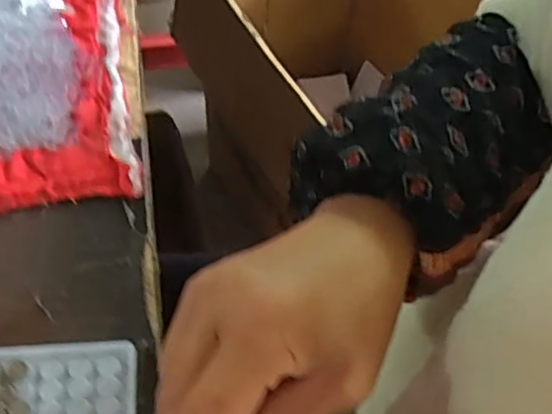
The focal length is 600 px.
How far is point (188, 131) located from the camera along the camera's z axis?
126.7cm

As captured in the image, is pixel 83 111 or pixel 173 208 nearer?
pixel 83 111

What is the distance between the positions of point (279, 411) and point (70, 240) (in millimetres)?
203

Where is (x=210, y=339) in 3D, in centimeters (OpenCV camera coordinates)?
(-2.3, 4.6, 20.4)

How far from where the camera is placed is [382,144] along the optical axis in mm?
264

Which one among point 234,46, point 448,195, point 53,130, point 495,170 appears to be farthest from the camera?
point 234,46

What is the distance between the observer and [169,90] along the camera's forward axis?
1.315 m

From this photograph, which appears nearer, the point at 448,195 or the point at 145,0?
the point at 448,195

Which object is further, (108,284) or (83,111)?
(83,111)

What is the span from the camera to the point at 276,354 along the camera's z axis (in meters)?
0.200

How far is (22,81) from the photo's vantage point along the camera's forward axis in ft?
1.335

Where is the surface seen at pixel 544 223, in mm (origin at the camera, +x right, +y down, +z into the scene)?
(101, 8, 237)

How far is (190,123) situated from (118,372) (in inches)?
38.80

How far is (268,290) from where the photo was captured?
21.0cm

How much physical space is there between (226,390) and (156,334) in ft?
0.504

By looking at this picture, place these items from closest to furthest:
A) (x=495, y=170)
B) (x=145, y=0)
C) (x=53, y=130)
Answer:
(x=495, y=170), (x=53, y=130), (x=145, y=0)

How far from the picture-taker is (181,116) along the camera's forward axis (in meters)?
1.276

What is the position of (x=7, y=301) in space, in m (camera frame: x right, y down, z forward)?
(-0.159, 0.056, 0.342)

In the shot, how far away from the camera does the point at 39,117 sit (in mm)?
398

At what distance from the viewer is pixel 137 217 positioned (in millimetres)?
377

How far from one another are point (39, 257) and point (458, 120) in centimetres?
24.6

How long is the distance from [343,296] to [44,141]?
256 mm

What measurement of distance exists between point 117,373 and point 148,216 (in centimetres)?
10.3
